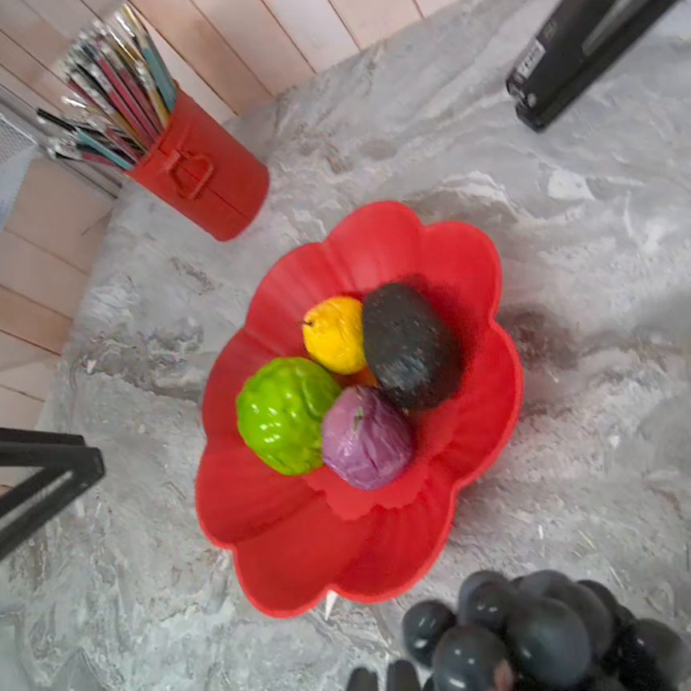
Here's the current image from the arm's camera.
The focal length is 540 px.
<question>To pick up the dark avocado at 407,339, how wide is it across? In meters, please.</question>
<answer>0.050 meters</answer>
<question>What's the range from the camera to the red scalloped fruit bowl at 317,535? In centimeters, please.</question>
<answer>35.2 centimeters</answer>
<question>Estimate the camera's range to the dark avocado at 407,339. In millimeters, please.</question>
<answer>309 millimeters</answer>
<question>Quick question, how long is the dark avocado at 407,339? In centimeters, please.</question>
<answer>8.0 centimeters</answer>
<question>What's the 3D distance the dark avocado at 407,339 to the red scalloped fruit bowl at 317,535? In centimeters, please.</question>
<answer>13.6 centimeters</answer>
